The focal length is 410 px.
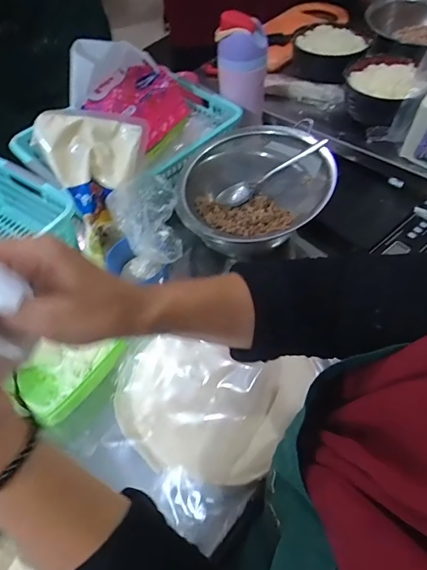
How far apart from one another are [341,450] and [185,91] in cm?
63.8

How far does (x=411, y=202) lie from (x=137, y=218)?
447 mm

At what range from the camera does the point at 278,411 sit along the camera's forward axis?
1.482ft

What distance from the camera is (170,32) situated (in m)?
1.179

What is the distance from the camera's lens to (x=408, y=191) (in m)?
0.648

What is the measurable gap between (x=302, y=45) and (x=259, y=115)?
5.73 inches

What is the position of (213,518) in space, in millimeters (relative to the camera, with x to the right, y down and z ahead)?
(0, 233, 408)

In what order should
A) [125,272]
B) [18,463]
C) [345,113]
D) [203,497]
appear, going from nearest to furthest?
[18,463]
[203,497]
[125,272]
[345,113]

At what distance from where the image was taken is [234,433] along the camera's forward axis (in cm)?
44.9

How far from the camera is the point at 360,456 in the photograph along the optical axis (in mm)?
244

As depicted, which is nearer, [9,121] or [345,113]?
[345,113]

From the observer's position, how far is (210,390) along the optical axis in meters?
0.469

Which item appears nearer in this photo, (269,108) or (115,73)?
(115,73)

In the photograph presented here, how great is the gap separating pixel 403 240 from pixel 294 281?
296 mm

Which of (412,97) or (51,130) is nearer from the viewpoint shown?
(51,130)

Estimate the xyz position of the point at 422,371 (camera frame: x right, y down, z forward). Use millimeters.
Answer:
(130, 54, 253)

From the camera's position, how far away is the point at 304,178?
586 mm

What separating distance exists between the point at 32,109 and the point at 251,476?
844mm

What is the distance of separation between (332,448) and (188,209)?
380 millimetres

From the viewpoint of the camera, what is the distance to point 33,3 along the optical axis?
0.771m

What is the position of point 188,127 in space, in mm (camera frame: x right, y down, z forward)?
(-40, -254, 661)

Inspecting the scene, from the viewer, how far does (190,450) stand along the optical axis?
44.8 centimetres

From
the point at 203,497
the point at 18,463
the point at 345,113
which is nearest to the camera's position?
the point at 18,463
